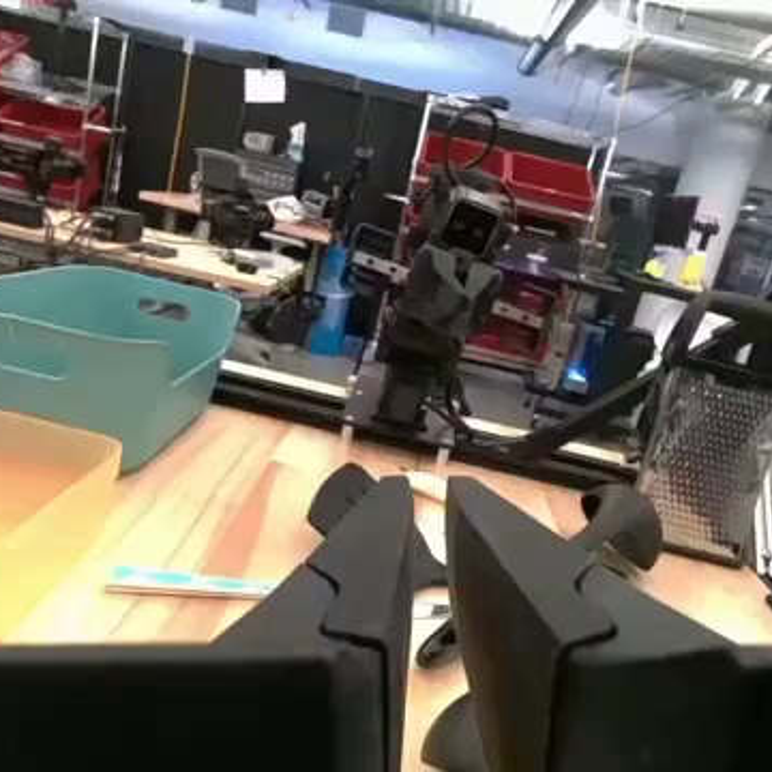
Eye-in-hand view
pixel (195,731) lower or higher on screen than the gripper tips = lower
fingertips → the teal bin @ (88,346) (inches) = 17.4
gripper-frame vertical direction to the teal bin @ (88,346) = down
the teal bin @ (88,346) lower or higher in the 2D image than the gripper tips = higher
